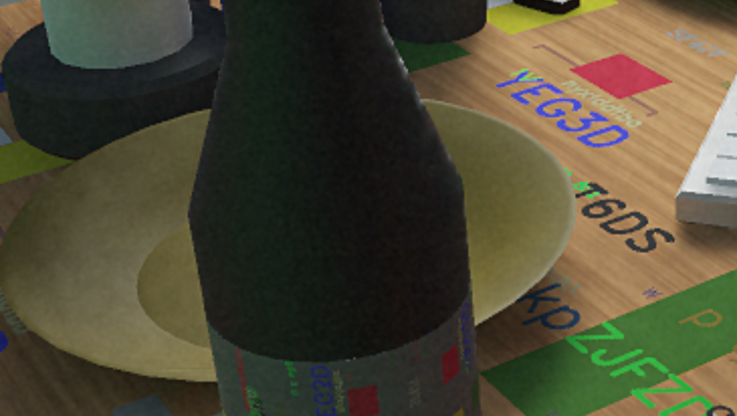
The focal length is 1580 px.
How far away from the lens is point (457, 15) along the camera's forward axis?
75.8 centimetres

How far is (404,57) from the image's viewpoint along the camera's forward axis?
2.474 ft

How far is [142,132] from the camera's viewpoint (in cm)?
65.1

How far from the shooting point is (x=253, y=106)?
323mm

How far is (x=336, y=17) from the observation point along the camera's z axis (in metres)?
0.315

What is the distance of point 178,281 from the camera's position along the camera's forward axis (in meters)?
0.587

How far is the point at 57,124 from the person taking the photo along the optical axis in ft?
2.226
